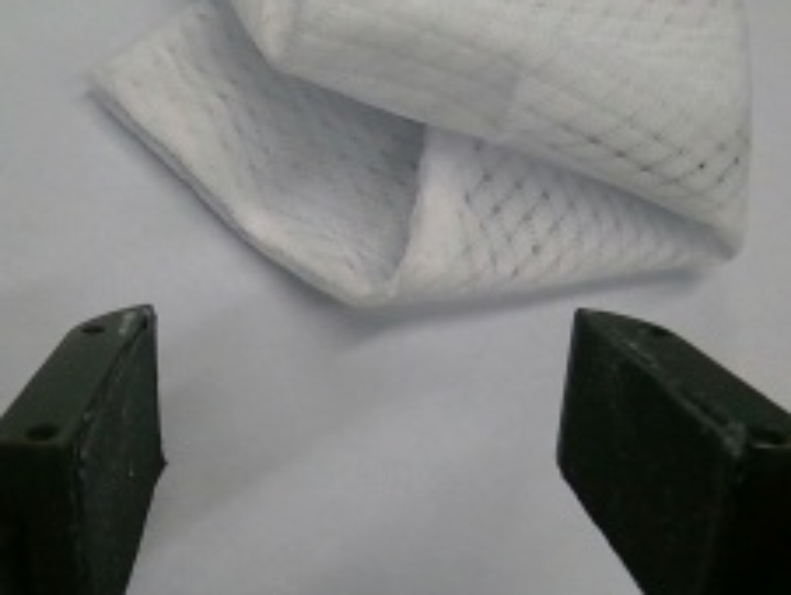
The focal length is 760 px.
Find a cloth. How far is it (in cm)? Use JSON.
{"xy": [442, 106], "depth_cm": 14.4}
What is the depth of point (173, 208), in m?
0.143
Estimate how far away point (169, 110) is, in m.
0.146
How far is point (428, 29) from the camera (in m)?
0.133
